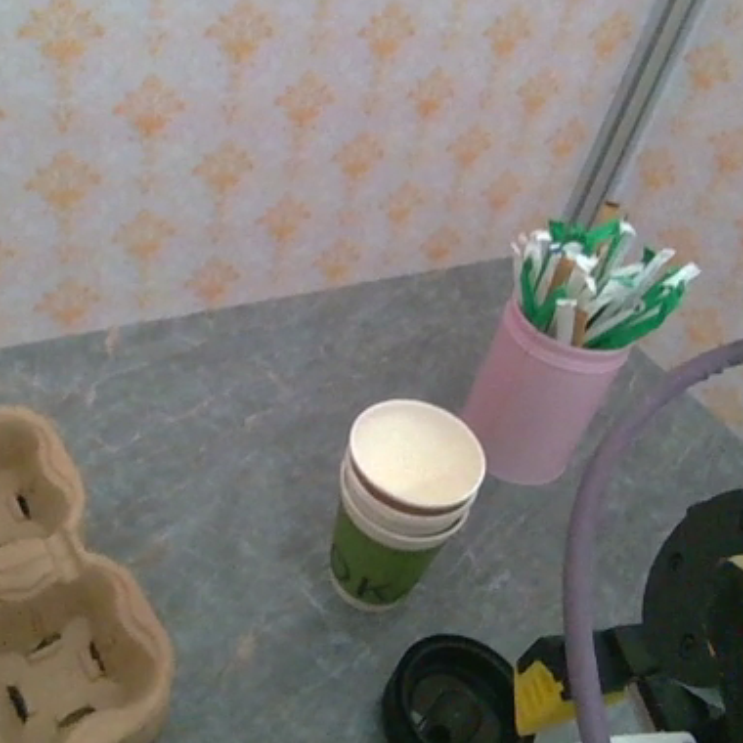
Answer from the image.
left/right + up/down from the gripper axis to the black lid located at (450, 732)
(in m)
right by 0.076 metres and down by 0.359 metres
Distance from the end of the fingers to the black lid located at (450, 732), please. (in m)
around 0.439 metres
